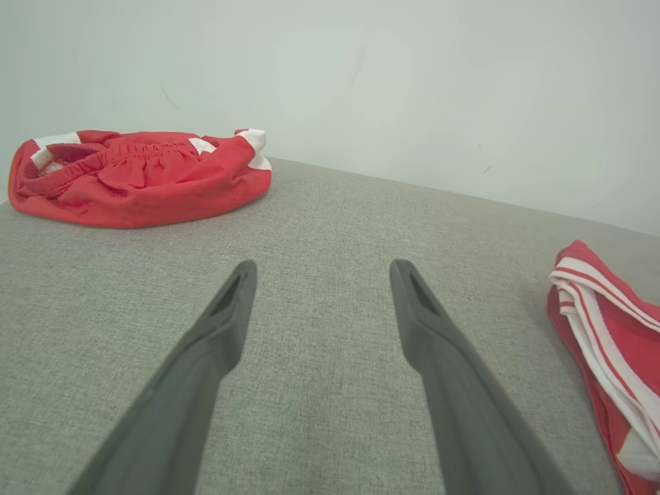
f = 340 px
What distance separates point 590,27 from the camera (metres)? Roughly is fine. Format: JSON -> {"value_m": 0.50}
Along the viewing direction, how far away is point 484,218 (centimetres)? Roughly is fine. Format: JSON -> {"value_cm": 39}
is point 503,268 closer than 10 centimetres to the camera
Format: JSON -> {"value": false}
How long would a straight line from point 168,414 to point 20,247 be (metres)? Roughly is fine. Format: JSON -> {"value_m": 0.28}
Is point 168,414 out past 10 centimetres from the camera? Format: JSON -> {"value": false}
